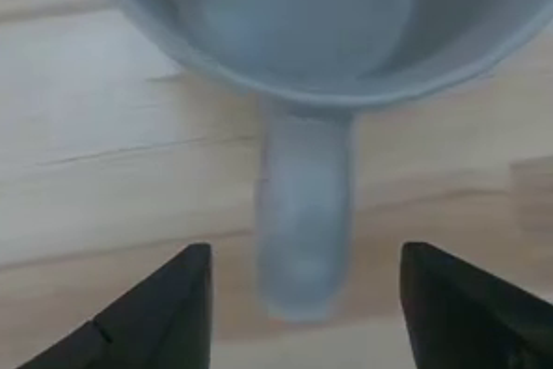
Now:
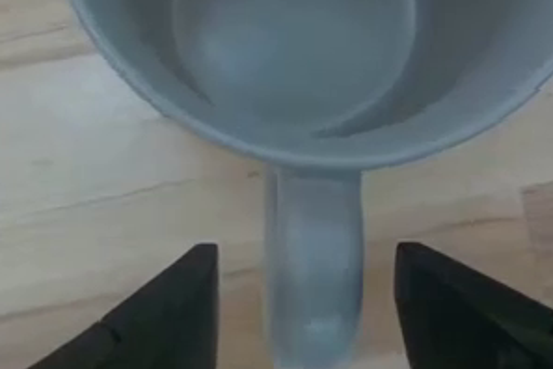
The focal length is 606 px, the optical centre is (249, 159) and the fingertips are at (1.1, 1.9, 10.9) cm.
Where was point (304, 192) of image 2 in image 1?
[297, 131]
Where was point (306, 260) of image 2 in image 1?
[294, 200]
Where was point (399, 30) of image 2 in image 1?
out of view
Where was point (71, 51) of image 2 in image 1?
[76, 7]
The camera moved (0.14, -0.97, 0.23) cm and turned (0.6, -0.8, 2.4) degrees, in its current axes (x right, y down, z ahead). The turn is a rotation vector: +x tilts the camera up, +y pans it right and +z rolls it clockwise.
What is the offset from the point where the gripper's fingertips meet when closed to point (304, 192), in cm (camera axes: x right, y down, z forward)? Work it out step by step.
Match in image 1: (297, 131)
Lens distortion: small
Corrected for the turn = (297, 131) rotated by (-0.6, 0.8, -2.4) degrees = (304, 135)
Disparity in y = 135 - 192 = -57 px
Pixels from centre = 135 - 159 = -24 px
Depth = (focal length · move down - pixels from centre · move ahead) / disparity = (606 · (-0.97) - (-24) · 0.23) / (-57) = (-587.82 - (-5.52)) / (-57) = -582.3 / (-57) = 10.2 cm
Right of the camera = (x - centre x) · depth / focal length = (304 - 249) · 10.2 / 606 = 0.9 cm
Down from the camera = (y - centre y) · depth / focal length = (192 - 159) · 10.2 / 606 = 0.6 cm
From the fingertips = (right, down, depth) - fingertips = (0.9, 0.6, 10.2) - (1.1, 1.9, 10.9) = (-0.2, -1.3, -0.7) cm
Between the fingers? maybe
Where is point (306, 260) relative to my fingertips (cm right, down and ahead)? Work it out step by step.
Match in image 1: (294, 200)
Lens distortion: small
Corrected for the turn = (294, 200) rotated by (-0.6, 0.8, -2.4) degrees = (304, 204)
Disparity in y = 204 - 260 = -56 px
Pixels from centre = 204 - 159 = 45 px
Depth = (focal length · move down - pixels from centre · move ahead) / disparity = (606 · (-0.97) - 45 · 0.23) / (-56) = (-587.82 - 10.35) / (-56) = -598.17 / (-56) = 10.7 cm
Right of the camera = (x - centre x) · depth / focal length = (306 - 249) · 10.7 / 606 = 1.0 cm
Down from the camera = (y - centre y) · depth / focal length = (260 - 159) · 10.7 / 606 = 1.8 cm
From the fingertips = (right, down, depth) - fingertips = (1.0, 1.8, 10.7) - (1.1, 1.9, 10.9) = (-0.1, -0.1, -0.2) cm
Between the fingers? yes
